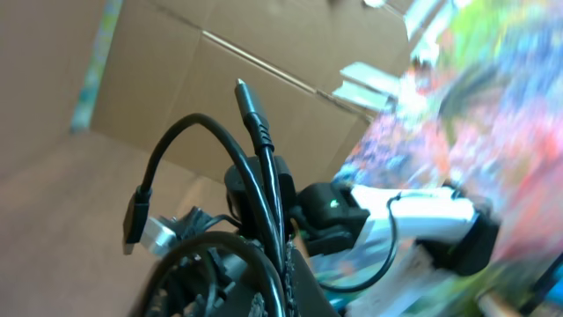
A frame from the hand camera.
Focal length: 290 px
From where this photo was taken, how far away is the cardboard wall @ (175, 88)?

Approx. 0.866 m

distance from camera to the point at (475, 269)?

Approx. 0.428 m

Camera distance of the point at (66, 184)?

Approx. 0.681 m

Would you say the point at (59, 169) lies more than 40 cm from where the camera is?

Yes

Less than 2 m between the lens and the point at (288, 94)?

Yes

